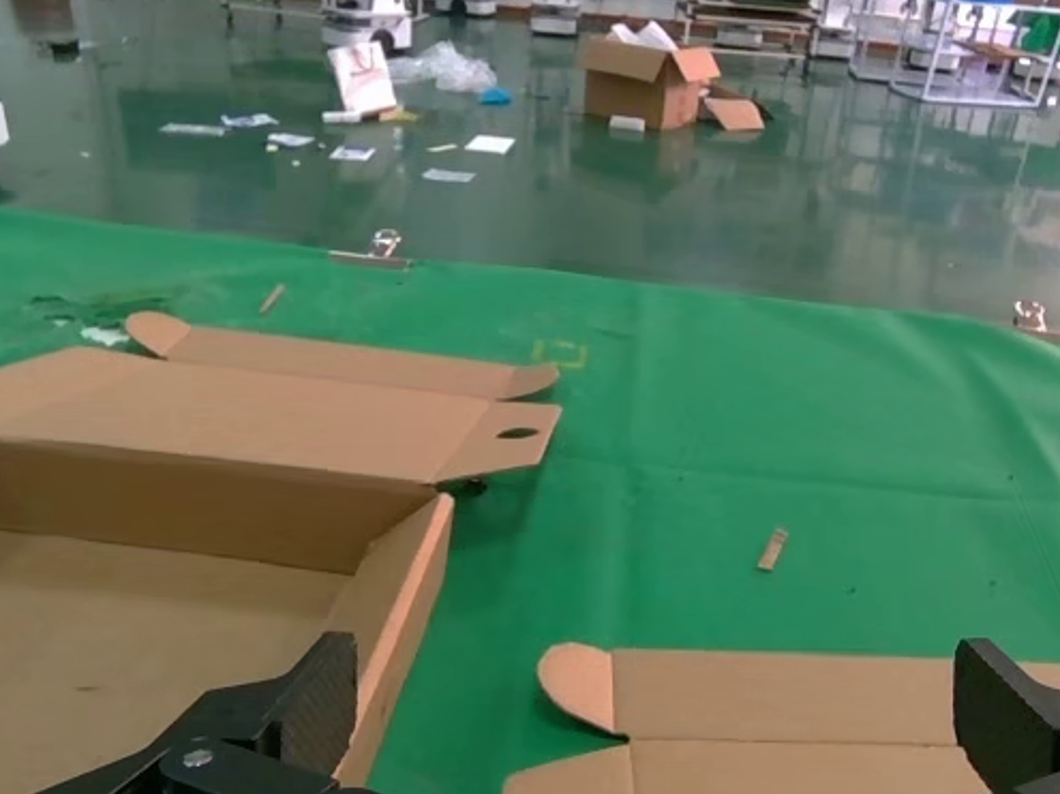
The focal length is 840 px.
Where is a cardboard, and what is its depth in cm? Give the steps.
Position in the image: (652, 84)
Endpoints: (587, 79), (699, 91)
Size in pixels = sqrt((699 - 587)**2 + (91 - 79)**2) = 113 px
Real size ~ 57.5 cm
Distance from the camera = focal length * real size / size in pixels = 840 * 57.5 / 113 = 427.4 cm
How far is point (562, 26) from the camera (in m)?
5.925
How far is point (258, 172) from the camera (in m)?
3.185
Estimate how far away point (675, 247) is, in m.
2.934
